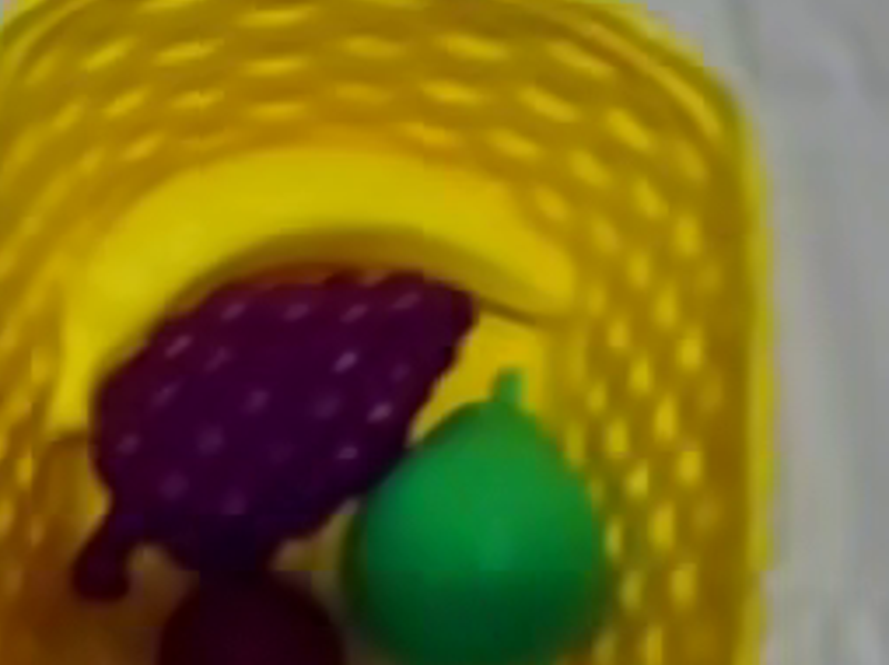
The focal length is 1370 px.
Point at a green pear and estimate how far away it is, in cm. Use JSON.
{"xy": [470, 551], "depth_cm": 31.4}
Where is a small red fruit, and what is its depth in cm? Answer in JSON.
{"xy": [246, 659], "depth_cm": 33.7}
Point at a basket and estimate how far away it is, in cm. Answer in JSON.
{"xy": [621, 243], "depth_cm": 35.4}
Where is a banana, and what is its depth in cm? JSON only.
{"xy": [271, 236], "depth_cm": 35.3}
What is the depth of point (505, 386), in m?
0.36
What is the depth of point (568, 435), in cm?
36.9
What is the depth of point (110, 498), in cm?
33.6
